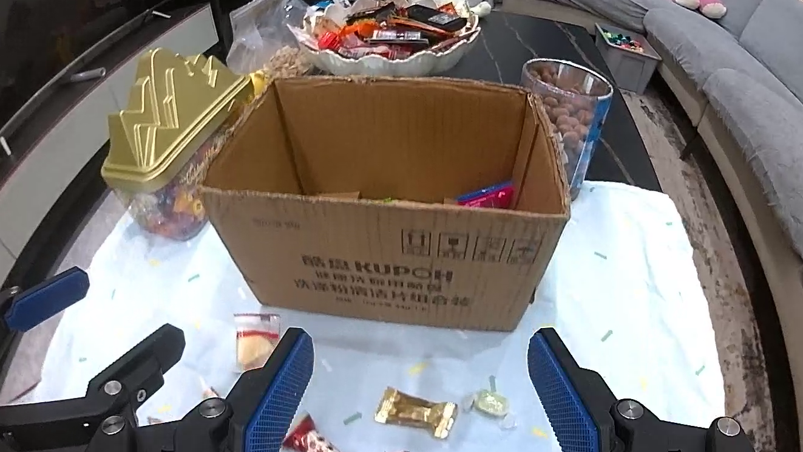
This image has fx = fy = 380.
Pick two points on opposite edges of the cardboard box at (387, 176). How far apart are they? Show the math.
Real size: about 20.3 cm
Opposite edges: (376, 320), (396, 79)
Apparent size = sqrt((396 - 376)^2 + (320 - 79)^2) = 242 px
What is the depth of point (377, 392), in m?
0.277
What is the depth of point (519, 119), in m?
0.309
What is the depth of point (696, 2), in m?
1.330
